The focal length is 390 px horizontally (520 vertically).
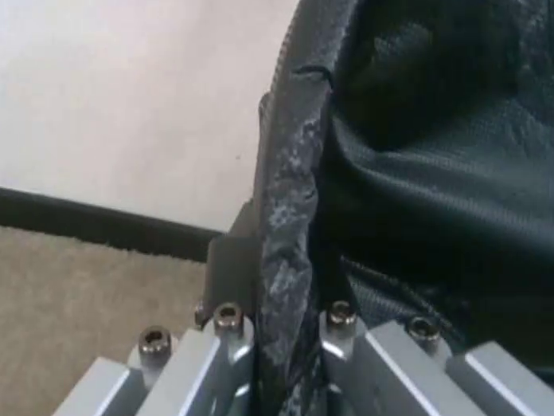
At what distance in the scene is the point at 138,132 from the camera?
0.493 meters

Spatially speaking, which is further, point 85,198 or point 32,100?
point 85,198

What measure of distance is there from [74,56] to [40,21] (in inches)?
1.71

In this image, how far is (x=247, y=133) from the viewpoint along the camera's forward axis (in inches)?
20.61

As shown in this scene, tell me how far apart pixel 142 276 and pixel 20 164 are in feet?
0.681

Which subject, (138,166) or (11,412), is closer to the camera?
(11,412)

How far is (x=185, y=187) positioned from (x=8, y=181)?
0.808ft

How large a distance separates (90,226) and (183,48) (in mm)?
267

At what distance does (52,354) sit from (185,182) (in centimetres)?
24.3

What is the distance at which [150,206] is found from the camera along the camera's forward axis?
0.568 meters

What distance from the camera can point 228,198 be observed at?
1.921 feet

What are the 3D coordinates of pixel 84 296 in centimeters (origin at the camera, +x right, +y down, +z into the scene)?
(-27.3, 9.4, 52.7)

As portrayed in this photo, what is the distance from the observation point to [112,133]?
48.8 centimetres

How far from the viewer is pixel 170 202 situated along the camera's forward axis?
570mm

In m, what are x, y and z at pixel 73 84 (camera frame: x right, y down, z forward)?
(-0.245, -0.111, 0.441)

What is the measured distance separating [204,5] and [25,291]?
0.374 metres

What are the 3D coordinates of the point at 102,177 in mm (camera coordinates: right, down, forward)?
(-247, -32, 523)

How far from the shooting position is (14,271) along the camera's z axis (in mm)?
505

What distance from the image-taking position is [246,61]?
1.520 feet

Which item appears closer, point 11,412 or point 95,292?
point 11,412

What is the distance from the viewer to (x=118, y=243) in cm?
58.9
